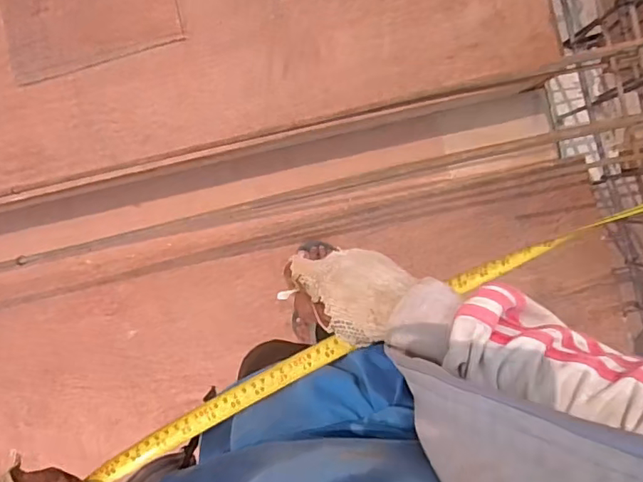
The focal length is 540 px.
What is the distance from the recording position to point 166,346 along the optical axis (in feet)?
4.525

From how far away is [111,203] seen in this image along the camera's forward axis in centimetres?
145.1

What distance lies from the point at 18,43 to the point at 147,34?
1.122ft

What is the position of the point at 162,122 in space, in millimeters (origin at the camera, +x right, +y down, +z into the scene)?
(-409, -302, 1351)

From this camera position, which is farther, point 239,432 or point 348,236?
point 348,236

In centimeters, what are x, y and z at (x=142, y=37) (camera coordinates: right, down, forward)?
(-45.9, -51.8, 134.0)

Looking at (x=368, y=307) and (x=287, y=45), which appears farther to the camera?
(x=287, y=45)

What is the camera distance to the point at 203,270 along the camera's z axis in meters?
1.368

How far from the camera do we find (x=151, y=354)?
1.383m

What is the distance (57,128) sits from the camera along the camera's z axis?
1341 millimetres

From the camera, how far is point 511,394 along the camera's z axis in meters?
0.392

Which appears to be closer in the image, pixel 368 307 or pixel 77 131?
pixel 368 307

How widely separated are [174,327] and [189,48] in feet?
2.346

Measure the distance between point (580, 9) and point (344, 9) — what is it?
664mm

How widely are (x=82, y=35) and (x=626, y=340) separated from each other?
5.159 ft

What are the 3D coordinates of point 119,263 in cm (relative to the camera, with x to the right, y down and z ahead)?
(-53.6, 6.0, 138.7)

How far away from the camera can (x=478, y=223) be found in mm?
1325

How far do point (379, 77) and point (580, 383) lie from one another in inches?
42.77

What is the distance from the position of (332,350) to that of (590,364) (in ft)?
0.742

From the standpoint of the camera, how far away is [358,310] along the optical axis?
18.29 inches

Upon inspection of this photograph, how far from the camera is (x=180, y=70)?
133.9 centimetres
